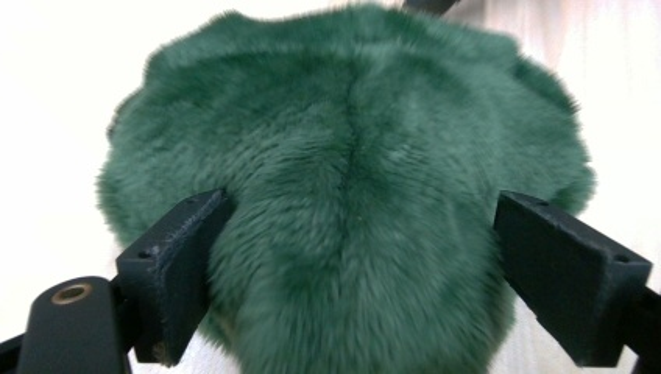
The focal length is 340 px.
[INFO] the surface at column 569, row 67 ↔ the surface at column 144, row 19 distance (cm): 23.1
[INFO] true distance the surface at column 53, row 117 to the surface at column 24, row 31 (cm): 5.9
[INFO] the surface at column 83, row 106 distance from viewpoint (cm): 16.7
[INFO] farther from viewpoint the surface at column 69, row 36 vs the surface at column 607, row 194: surface at column 69, row 36
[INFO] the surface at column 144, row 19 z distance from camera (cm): 18.5
